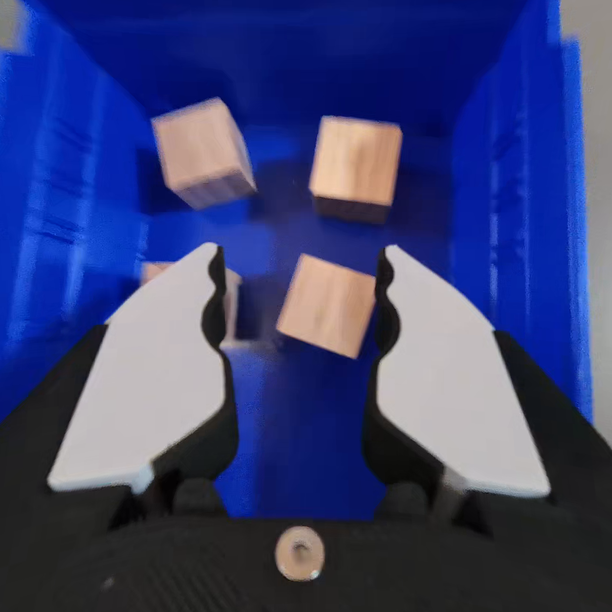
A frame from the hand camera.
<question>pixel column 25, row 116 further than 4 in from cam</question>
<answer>Yes.</answer>
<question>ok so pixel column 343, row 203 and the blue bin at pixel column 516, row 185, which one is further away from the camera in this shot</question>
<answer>Pixel column 343, row 203.</answer>
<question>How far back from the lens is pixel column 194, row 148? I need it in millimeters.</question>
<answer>Around 204 mm.</answer>
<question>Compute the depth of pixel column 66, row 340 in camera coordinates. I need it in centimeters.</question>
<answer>Around 19.5 cm.</answer>
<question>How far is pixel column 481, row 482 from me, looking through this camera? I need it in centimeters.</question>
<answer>Around 6.6 cm.</answer>
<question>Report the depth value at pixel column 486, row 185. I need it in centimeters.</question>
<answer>Around 18.4 cm.</answer>
